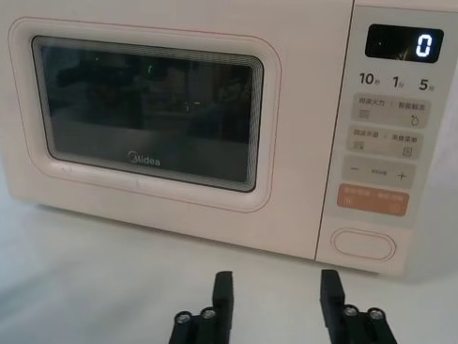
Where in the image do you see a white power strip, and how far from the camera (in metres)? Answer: I don't see the white power strip anywhere in the frame.
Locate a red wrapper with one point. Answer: I can't answer that: there isn't a red wrapper in the photo.
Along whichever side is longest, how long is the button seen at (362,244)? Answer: The true length of the button seen at (362,244), not its pixel size, is 0.058m.
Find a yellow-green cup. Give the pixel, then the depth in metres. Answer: I can't see the yellow-green cup here.
